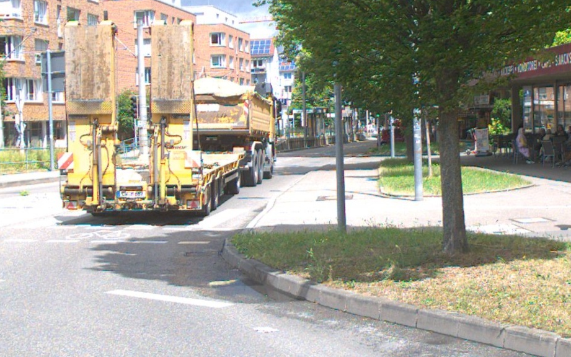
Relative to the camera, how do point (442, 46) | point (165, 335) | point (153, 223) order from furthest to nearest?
point (153, 223)
point (442, 46)
point (165, 335)

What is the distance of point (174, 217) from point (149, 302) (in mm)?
9783

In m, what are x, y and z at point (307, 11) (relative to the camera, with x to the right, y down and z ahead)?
(0.24, -1.72, 10.79)

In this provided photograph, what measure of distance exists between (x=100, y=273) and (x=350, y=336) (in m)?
4.79

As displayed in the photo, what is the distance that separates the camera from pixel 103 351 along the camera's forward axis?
784 centimetres

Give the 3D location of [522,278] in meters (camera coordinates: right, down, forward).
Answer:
(2.22, 0.90, 9.38)

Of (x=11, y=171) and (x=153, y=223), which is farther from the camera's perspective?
(x=11, y=171)

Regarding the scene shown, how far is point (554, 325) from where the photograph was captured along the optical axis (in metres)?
7.50

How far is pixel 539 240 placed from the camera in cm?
1270

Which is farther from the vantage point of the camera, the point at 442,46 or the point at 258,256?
the point at 258,256

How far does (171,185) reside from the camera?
17.6m

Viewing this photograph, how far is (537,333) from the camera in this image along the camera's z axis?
24.2 ft

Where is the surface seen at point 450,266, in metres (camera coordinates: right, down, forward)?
(1.70, 0.86, 10.28)

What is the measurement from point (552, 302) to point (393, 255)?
3.19 meters

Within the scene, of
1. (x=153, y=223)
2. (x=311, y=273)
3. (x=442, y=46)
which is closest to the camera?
(x=442, y=46)

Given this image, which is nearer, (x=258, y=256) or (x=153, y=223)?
(x=258, y=256)

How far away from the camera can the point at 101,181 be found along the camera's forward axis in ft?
58.0

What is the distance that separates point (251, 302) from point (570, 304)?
131 inches

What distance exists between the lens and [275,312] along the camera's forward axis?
9437 millimetres

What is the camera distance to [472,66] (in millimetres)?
10622

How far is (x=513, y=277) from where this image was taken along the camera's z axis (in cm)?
937

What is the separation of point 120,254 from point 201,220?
5.24 m

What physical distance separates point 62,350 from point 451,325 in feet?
10.1
